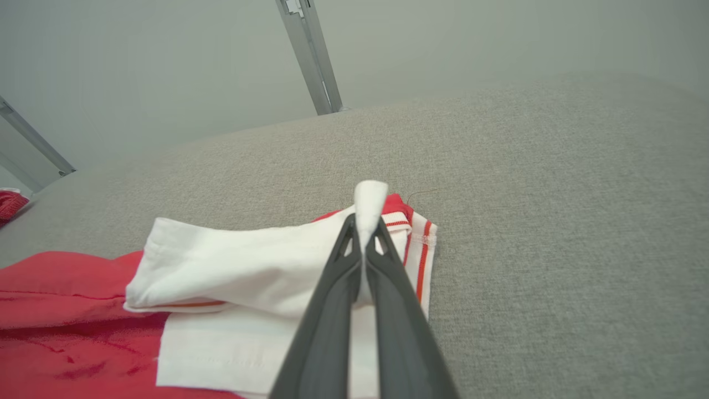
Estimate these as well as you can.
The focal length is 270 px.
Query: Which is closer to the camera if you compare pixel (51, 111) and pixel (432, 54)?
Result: Pixel (432, 54)
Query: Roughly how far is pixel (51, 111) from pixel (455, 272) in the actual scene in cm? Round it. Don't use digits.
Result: One hundred twelve centimetres
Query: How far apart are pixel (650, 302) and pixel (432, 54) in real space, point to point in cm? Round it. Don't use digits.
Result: Fifty-three centimetres
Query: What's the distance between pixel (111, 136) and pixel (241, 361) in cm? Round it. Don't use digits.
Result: Ninety-four centimetres
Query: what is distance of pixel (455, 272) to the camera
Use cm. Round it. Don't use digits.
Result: Sixteen centimetres
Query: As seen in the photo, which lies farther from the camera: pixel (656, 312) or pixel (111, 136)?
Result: Pixel (111, 136)
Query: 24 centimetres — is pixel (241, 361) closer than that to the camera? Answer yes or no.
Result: Yes
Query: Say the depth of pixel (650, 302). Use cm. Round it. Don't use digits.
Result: Thirteen centimetres
